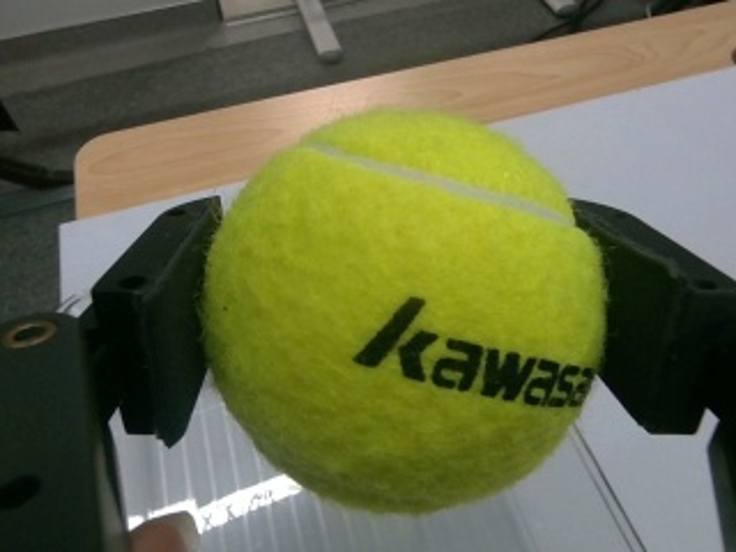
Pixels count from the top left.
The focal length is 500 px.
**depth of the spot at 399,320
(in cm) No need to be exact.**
7 cm

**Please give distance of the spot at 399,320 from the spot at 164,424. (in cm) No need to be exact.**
4 cm

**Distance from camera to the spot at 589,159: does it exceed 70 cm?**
no

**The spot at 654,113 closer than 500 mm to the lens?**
yes

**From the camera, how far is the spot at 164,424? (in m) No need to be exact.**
0.08 m

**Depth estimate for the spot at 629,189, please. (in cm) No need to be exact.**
31 cm

